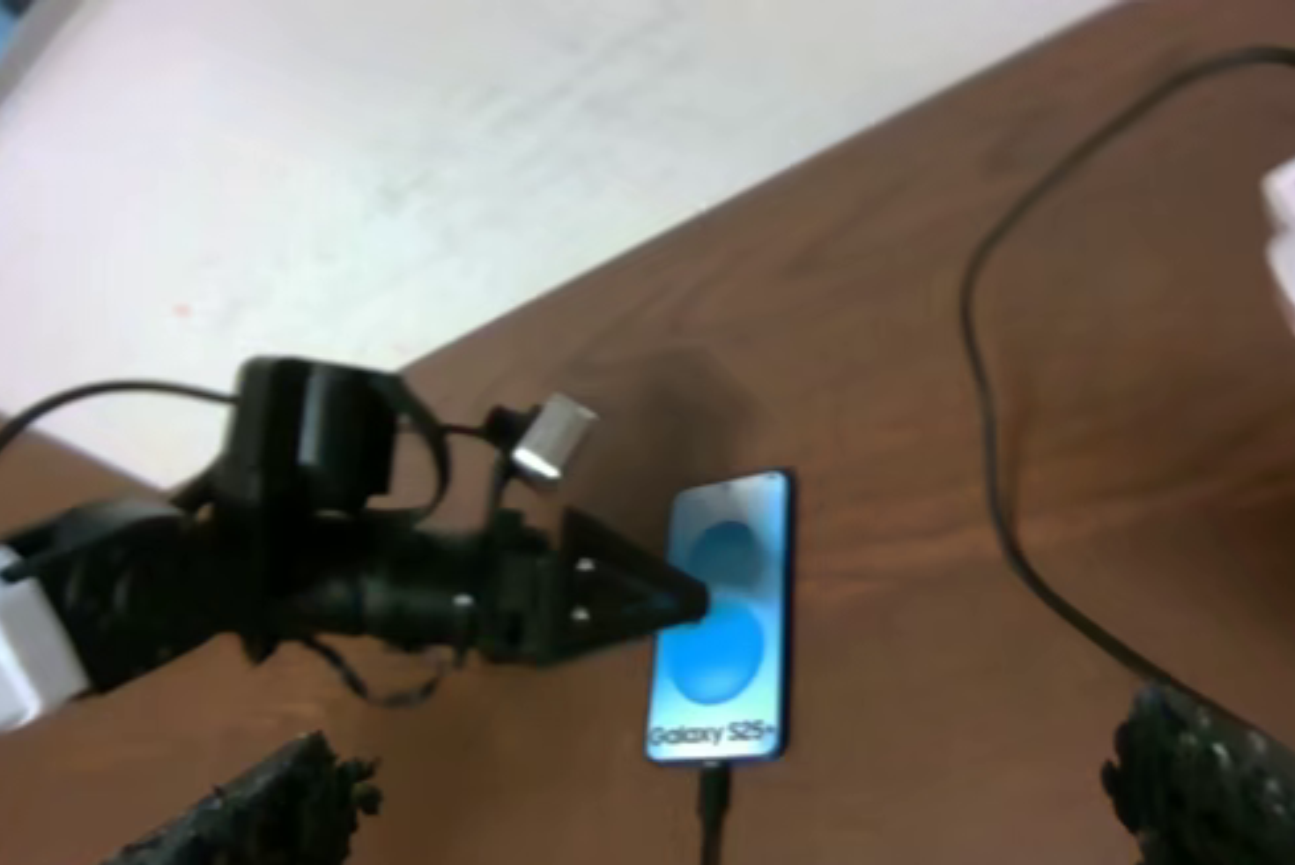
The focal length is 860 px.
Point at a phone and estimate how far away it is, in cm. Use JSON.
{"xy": [720, 657], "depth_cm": 43.4}
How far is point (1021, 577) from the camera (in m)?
0.372
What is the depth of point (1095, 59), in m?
0.492
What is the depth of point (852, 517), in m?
0.439
